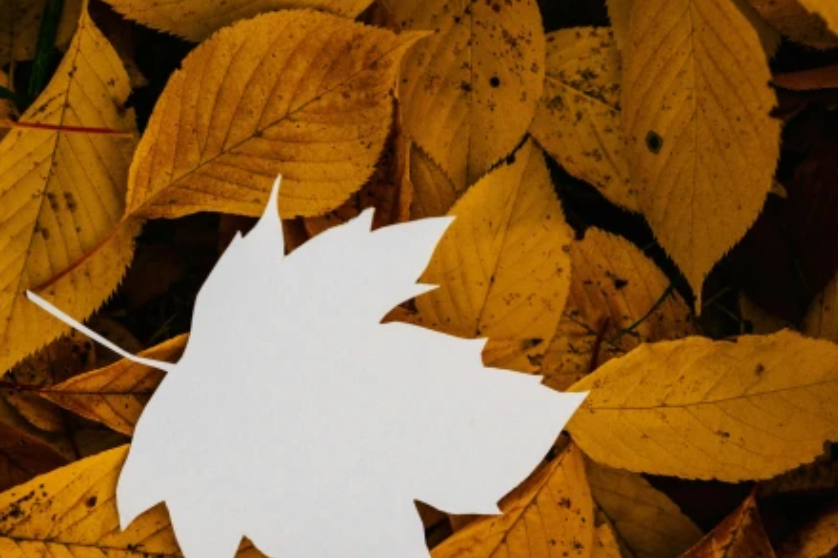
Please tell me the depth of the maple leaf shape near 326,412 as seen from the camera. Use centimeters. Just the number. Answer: 30.0
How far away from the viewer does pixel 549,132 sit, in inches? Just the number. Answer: 13.0
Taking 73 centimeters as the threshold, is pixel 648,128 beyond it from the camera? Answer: no
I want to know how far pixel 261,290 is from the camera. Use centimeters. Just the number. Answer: 29.8
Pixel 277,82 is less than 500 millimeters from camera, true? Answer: yes
